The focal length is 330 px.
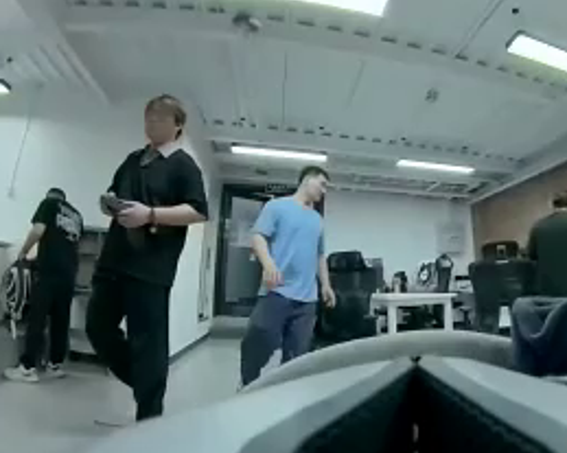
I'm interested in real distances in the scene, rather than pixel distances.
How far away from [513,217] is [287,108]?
12.273 ft

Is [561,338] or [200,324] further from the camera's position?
[200,324]

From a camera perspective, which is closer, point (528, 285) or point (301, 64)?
point (528, 285)

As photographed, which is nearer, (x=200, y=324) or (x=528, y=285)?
(x=528, y=285)

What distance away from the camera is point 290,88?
3.331 meters

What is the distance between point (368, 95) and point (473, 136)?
1.702m

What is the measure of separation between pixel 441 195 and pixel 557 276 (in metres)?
3.165

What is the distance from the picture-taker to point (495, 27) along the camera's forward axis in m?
1.894

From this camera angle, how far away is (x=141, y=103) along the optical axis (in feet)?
11.677

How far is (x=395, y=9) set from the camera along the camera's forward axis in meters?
2.022

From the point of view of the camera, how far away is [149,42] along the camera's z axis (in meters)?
2.829

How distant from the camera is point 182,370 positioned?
3.113 metres

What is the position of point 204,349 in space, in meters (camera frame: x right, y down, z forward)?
(-0.976, 1.439, 4.047)

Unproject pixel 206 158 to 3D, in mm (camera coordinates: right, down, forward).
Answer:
(-1028, -873, 4498)

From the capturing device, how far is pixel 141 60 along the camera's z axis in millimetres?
3109

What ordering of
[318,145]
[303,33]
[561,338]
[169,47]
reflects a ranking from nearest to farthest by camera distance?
[561,338], [303,33], [169,47], [318,145]

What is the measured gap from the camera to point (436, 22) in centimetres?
203.5

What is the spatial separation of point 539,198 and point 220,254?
4906 mm

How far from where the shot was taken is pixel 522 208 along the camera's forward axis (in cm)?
405.2

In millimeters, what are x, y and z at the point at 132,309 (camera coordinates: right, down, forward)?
(-703, 378, 1571)

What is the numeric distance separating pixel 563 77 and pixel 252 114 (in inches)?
138.18

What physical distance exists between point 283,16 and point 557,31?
222.0 centimetres

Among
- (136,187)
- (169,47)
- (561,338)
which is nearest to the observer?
(561,338)
